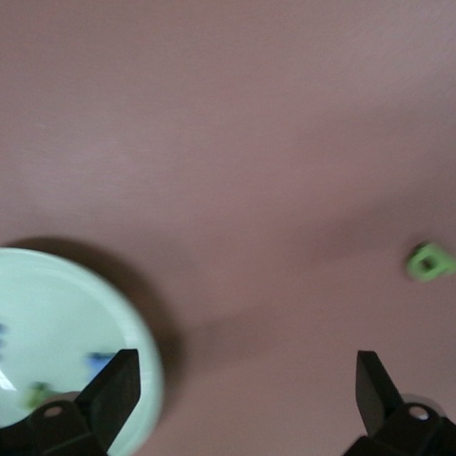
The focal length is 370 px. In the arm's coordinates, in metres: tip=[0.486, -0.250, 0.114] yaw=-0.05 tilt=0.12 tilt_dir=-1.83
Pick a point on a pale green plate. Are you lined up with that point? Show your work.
Pale green plate: at (60, 313)
Going straight down, the gripper lands at: (261, 280)
Gap right in the image ≈ -0.159 m
Gap up in the image ≈ -0.026 m
Image right, in the arm's axes = (cos(yaw), sin(yaw)) = (cos(-0.05), sin(-0.05)) = (0.999, -0.050)
Image up, in the arm's axes = (-sin(yaw), cos(yaw)) = (0.050, 0.999)
Move = gap right · image right + gap up · image up = -0.159 · (0.999, -0.050) + (-0.026) · (0.050, 0.999) = (-0.160, -0.018) m
Goal = tip + move = (0.486, -0.250) + (-0.160, -0.018) = (0.326, -0.268) m
Distance to move = √((-0.160)² + (-0.018)²) = 0.161 m
Lined up (within 0.02 m)? 0.161 ≥ 0.02, so no
